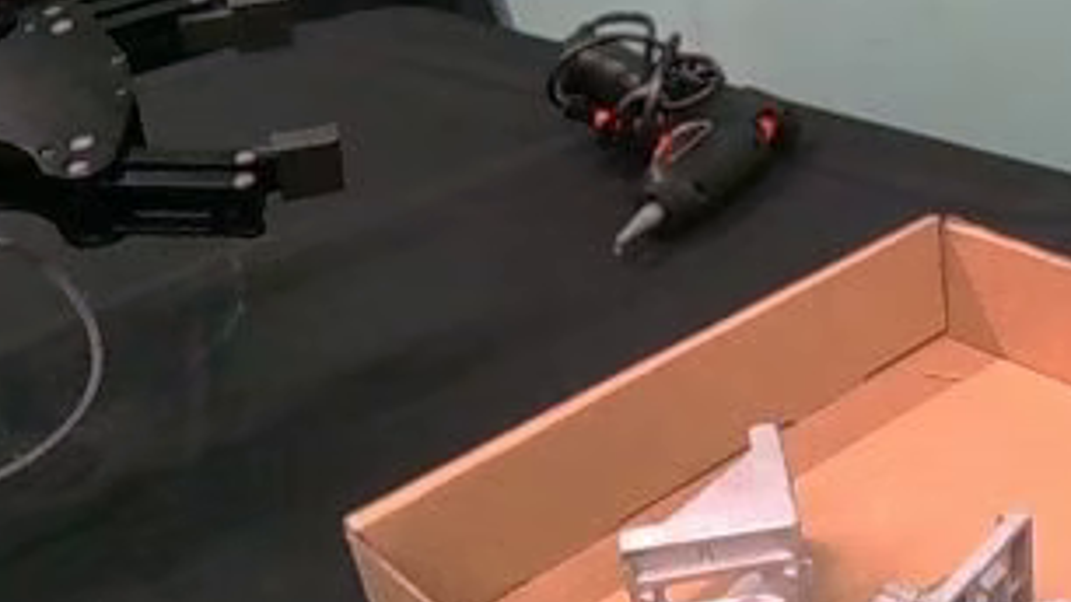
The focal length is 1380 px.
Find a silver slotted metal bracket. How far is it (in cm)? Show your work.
Position in the image: (715, 572)
Edge pixels: (626, 566), (800, 526)
Size in pixels = √((800 - 626)² + (566 - 526)²) = 179 px
Actual size ≈ 3.9 cm
Distance = focal length × actual size / size in pixels = 1380 × 3.9 / 179 = 30.1 cm
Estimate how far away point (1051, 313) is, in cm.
39.6
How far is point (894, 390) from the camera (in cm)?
40.9
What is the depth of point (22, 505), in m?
0.412
